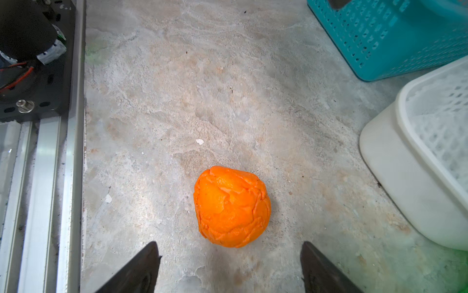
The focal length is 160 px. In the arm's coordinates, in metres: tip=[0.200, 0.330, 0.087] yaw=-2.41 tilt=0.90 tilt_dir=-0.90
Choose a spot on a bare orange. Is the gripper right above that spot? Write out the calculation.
Bare orange: at (231, 206)
Spot straight below the gripper: (225, 247)
Gap right in the image ≈ 0.004 m
Gap up in the image ≈ 0.024 m
Image right, in the arm's axes = (cos(yaw), sin(yaw)) = (cos(-2.41), sin(-2.41)) = (-0.744, -0.668)
Image up, in the arm's axes = (-sin(yaw), cos(yaw)) = (0.668, -0.744)
Move = gap right × image right + gap up × image up = 0.004 × (-0.744, -0.668) + 0.024 × (0.668, -0.744) = (0.013, -0.021) m
Goal = tip + move = (0.200, 0.330) + (0.013, -0.021) = (0.213, 0.309) m
Distance to move = √(0.013² + (-0.021)²) = 0.025 m
Lined up (within 0.02 m)? 0.025 ≥ 0.02, so no
